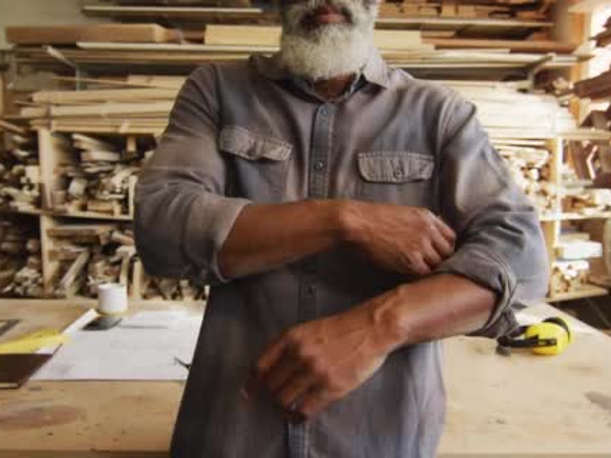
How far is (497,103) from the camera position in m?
3.69

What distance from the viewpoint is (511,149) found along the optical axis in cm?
377

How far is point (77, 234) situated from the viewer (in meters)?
3.71

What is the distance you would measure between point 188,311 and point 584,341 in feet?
4.67

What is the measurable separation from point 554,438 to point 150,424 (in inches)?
34.2

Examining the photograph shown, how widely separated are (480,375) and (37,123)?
343cm

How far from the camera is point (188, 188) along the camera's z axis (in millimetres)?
871

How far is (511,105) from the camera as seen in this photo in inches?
145

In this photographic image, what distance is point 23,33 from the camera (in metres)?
3.76

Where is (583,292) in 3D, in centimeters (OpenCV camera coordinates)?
(211, 48, 395)

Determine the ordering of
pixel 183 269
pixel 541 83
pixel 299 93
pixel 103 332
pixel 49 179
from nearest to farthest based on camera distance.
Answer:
1. pixel 183 269
2. pixel 299 93
3. pixel 103 332
4. pixel 49 179
5. pixel 541 83

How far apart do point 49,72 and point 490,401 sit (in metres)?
4.55

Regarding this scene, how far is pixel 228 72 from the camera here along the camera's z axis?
3.39ft

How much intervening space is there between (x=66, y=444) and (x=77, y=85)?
3.37 m

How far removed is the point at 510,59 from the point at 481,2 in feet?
4.22

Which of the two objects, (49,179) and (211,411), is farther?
(49,179)

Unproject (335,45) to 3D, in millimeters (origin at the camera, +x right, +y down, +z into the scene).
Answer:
(56, -342, 968)

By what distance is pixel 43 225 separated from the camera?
12.1ft

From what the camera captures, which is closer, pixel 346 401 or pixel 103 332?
pixel 346 401

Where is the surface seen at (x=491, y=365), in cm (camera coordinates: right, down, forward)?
(54, 40, 150)

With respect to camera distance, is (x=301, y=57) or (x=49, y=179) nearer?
(x=301, y=57)

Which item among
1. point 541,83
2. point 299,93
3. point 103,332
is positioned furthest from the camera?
point 541,83

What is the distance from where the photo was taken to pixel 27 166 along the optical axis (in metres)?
3.72
